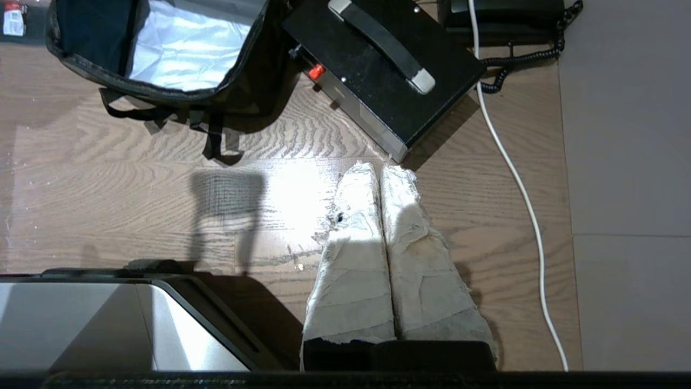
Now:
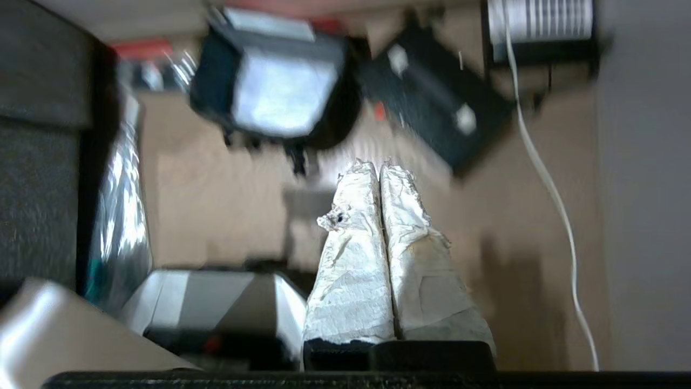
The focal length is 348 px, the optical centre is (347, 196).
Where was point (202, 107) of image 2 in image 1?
[68, 53]
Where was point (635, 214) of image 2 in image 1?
[610, 200]
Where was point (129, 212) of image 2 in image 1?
out of view
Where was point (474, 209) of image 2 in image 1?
[427, 199]
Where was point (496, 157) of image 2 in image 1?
[452, 138]
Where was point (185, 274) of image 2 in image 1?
[10, 283]
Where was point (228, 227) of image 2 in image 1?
[114, 224]
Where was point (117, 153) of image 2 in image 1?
out of view
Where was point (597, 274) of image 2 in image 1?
[564, 274]
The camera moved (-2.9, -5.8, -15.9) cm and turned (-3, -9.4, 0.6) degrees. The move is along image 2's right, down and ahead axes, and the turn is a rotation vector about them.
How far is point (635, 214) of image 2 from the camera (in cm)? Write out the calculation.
Same point in image 1: (610, 200)
Lens distortion: small
With the camera's turn undone = (610, 200) rotated by (3, 9.4, -0.6) degrees = (714, 177)
Shift in x = 714 − 635 = 79 px
Pixels from centre = 714 − 347 = 367 px
Depth = (focal length × move right − pixels from centre × move ahead) / shift = (348 × (-2.9) − 367 × (-15.9)) / 79 = (-1009.2 − (-5835.3)) / 79 = 4826.1 / 79 = 61.1 cm
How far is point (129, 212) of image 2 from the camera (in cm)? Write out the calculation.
Same point in image 1: out of view, so can't triangulate
Depth by eye ≈ 90.9 cm
